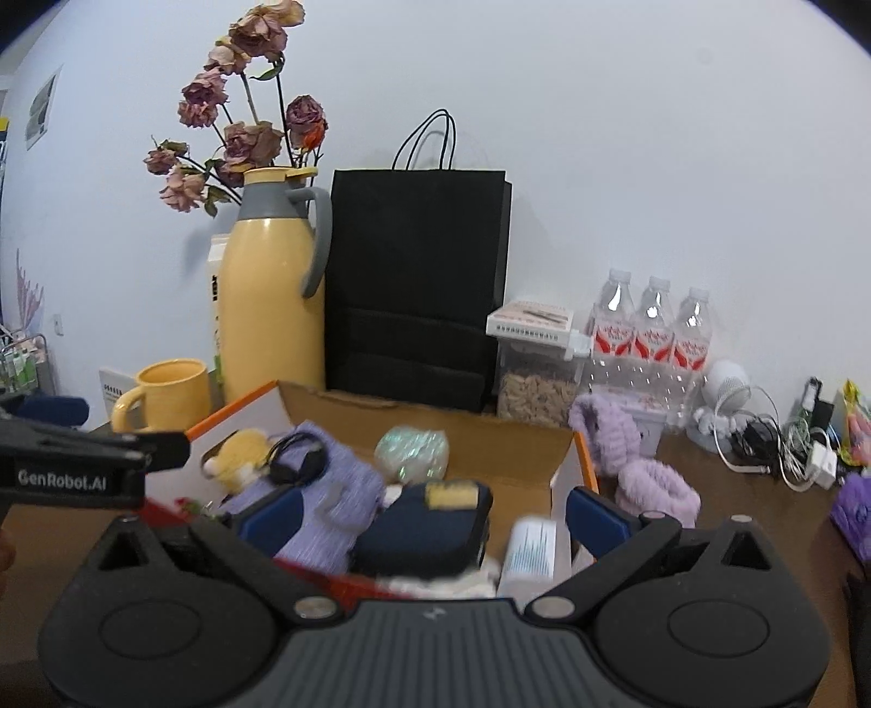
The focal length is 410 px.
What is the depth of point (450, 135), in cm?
53.3
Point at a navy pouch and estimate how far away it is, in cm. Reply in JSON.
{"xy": [430, 531], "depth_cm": 21.9}
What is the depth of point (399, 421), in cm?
40.5
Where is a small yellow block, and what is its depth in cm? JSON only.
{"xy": [451, 494], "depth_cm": 25.0}
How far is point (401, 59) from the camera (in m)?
0.499
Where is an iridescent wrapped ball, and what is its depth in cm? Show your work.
Pixel: (414, 447)
Endpoints: (374, 451), (448, 462)
Span in the image = √((448 − 374)² + (462 − 451)²) = 75 px
Physical span ≈ 6.7 cm
Depth = focal length × physical span ÷ span in the image = 410 × 6.7 ÷ 75 = 36.6 cm
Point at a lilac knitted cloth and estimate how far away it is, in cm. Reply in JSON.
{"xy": [335, 499], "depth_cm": 27.3}
